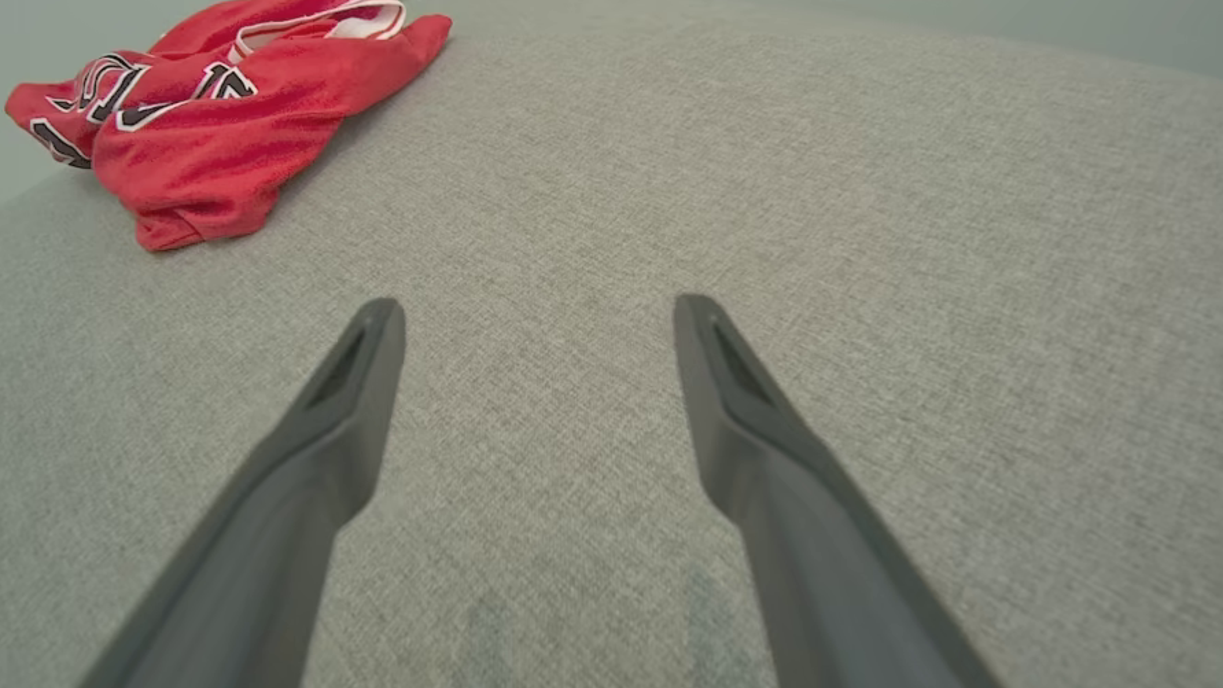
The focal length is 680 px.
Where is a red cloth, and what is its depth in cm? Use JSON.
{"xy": [205, 116], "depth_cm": 30.7}
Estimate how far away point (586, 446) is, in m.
0.175
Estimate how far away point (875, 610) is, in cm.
6.2
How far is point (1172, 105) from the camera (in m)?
0.239
